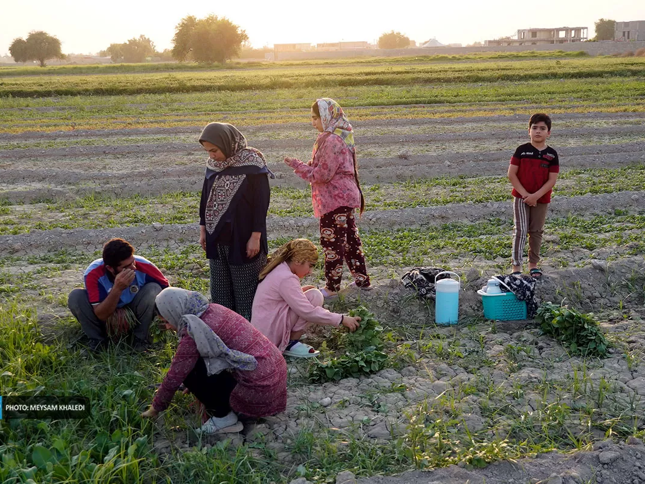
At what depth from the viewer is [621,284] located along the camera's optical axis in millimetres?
5683

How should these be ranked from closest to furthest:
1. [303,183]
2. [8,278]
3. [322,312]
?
1. [322,312]
2. [8,278]
3. [303,183]

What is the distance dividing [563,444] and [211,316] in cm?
203

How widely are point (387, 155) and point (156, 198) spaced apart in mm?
4759

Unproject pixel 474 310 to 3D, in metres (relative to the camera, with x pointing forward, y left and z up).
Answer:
(5.42, -1.28, -0.58)

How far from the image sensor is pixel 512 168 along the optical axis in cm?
558

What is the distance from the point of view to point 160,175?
11.1 m

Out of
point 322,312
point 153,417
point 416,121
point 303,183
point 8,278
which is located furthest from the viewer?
point 416,121

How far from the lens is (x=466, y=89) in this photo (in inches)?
919

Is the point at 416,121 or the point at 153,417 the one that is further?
the point at 416,121

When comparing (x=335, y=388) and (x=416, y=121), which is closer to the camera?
(x=335, y=388)

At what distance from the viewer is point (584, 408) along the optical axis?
3739mm

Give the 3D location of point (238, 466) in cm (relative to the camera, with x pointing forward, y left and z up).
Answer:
(319, 42, -112)

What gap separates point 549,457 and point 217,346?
1805 mm

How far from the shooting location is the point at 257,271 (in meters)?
4.66

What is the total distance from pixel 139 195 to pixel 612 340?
23.9 feet

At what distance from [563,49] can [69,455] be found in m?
56.4

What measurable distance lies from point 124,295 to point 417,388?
2.10 m

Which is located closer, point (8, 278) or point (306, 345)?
point (306, 345)

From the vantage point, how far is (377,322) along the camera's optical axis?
462cm

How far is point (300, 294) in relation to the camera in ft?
14.1

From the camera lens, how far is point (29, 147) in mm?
13838

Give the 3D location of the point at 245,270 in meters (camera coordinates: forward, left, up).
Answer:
(4.61, 0.56, -0.21)
